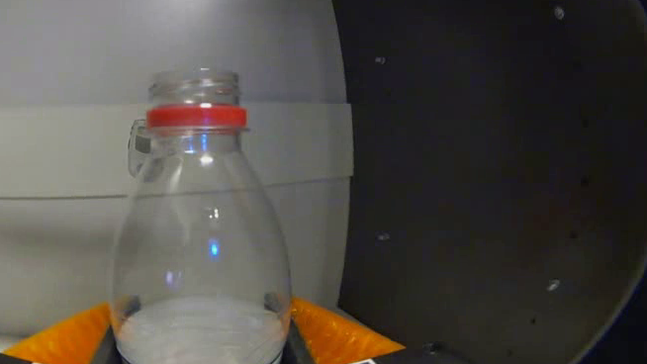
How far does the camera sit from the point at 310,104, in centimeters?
The camera sees the point at 310,104 at a depth of 26 centimeters.
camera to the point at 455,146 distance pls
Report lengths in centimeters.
Along the camera's viewing axis, the point at 455,146 is 21 centimeters out.
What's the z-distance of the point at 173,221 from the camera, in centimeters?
The point at 173,221 lies at roughly 8 centimeters from the camera.
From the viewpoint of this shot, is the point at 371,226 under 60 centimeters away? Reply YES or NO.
YES.
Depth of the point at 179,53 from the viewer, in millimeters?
Along the camera's viewing axis, the point at 179,53 is 200 millimeters out.
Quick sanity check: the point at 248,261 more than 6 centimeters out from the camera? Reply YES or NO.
YES.
